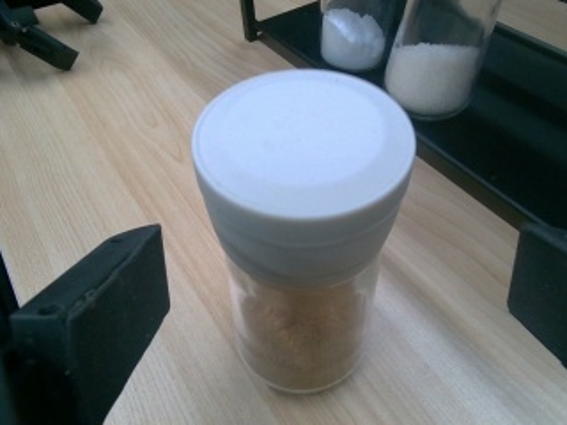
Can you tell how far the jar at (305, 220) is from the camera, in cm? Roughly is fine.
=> 8
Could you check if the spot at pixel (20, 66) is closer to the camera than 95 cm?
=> yep
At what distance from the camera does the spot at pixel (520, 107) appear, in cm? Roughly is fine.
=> 30
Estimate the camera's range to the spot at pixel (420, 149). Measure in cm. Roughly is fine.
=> 28
